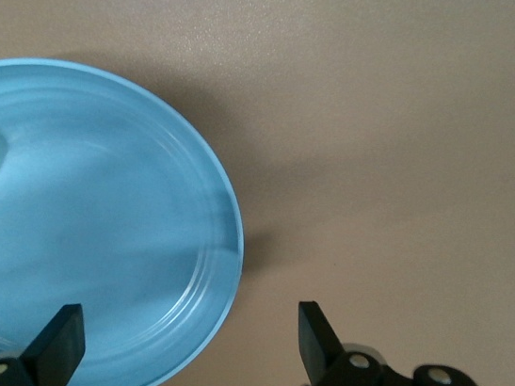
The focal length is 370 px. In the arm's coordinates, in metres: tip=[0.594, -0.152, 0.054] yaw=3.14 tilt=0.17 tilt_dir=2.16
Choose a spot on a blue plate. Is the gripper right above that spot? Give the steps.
Blue plate: at (104, 208)
Spot straight below the gripper: (187, 254)
Offset right in the picture ≈ -0.045 m
Offset up in the picture ≈ 0.030 m
Picture right, in the arm's axes = (cos(yaw), sin(yaw)) = (cos(3.14), sin(3.14)) = (-1.000, 0.002)
Picture up, in the arm's axes = (-sin(yaw), cos(yaw)) = (-0.002, -1.000)
Move = offset right * picture right + offset up * picture up = -0.045 * (-1.000, 0.002) + 0.030 * (-0.002, -1.000) = (0.045, -0.030) m
New position = tip + move = (0.594, -0.152) + (0.045, -0.030) = (0.639, -0.182) m
Length of the move = sqrt(0.045^2 + (-0.030)^2) = 0.054 m
Lined up (within 0.02 m)? 0.054 >= 0.02, so no
